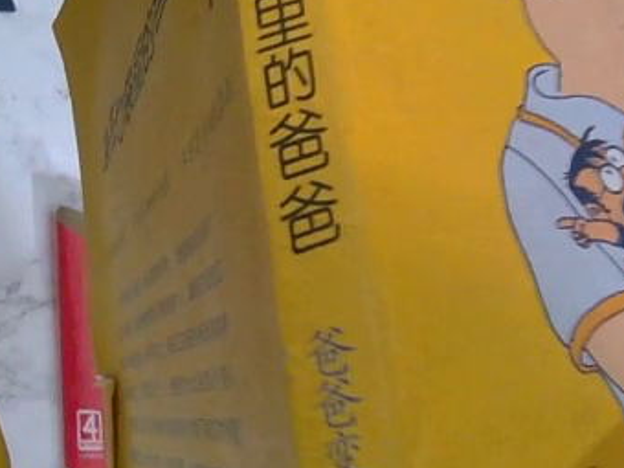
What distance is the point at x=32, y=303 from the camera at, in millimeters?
That's 411 mm.
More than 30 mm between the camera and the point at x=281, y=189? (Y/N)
Y
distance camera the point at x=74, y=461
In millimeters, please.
397 mm from the camera.
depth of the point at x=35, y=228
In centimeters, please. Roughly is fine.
Roughly 43 cm.
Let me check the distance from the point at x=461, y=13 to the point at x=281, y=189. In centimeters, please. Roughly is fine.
roughly 4 cm
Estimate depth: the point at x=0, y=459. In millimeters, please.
That's 98 mm.
